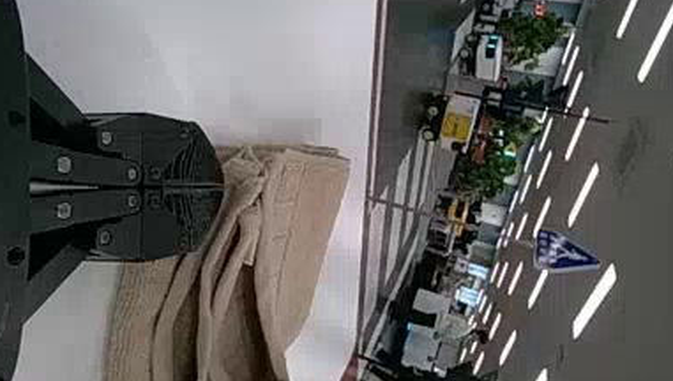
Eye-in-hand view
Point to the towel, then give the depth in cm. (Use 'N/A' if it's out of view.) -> (x=302, y=233), 39.4 cm
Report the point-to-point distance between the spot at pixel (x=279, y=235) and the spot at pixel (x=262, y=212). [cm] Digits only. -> 8.2
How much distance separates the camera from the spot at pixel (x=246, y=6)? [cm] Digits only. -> 27.4
